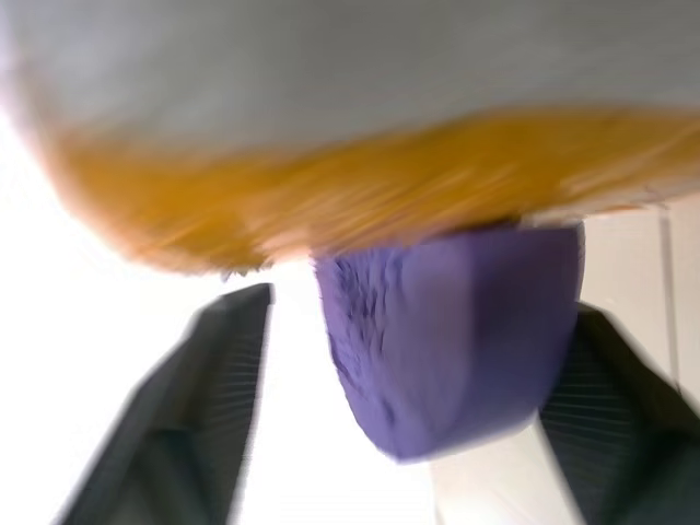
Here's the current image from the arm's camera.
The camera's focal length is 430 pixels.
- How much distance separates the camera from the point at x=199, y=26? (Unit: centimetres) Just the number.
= 4.6
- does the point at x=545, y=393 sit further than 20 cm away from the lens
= No.
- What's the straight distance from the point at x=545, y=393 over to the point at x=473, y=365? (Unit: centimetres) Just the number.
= 1.8
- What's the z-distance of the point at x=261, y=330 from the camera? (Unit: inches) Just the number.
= 3.9
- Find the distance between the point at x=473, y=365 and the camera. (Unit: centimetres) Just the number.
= 6.6
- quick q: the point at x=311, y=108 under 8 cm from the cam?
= Yes.
